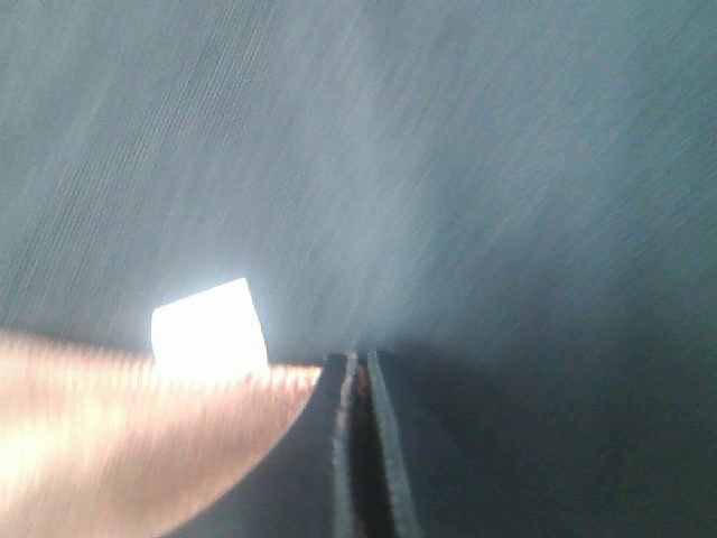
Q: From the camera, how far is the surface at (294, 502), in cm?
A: 6.5 centimeters
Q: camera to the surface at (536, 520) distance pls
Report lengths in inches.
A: 2.4 inches
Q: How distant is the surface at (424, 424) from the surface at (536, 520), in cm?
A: 2.6 centimeters
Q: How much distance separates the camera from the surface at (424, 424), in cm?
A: 8.5 centimeters
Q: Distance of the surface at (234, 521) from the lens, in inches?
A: 2.4 inches
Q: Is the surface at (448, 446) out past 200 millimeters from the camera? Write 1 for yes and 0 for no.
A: 0
